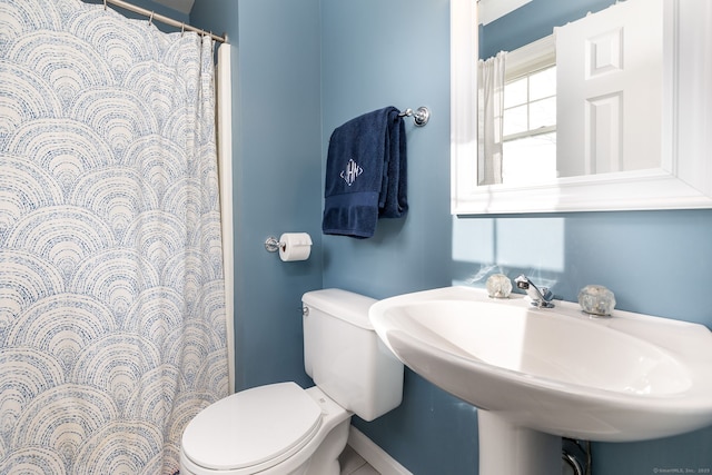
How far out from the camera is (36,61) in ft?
3.59

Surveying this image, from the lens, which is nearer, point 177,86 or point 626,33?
point 626,33

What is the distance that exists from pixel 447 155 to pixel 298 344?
111 centimetres

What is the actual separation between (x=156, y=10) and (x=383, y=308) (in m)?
2.11

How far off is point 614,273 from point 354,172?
2.77ft

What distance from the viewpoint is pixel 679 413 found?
1.12 ft

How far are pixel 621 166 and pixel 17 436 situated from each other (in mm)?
1913

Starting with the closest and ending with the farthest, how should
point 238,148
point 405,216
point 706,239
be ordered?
point 706,239 → point 405,216 → point 238,148

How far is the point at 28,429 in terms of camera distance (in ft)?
3.58

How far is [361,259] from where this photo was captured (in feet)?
4.60

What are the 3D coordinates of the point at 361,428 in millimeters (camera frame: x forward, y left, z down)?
(1438, -22, 854)

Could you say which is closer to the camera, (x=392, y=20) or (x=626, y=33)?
(x=626, y=33)

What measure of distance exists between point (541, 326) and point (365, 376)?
0.58 metres

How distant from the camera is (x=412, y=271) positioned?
117cm

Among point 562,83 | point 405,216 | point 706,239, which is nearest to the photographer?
point 706,239

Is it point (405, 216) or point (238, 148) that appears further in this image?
point (238, 148)

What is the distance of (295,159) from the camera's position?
155 centimetres

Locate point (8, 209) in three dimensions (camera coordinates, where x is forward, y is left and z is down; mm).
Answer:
(1059, 1141, -91)

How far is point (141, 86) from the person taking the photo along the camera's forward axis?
1.29 meters

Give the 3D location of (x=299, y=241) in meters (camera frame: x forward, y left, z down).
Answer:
(1.45, 0.25, 0.02)

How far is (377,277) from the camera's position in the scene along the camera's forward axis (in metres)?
1.31

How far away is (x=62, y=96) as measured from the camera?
44.7 inches

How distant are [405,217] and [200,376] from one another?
1.15m
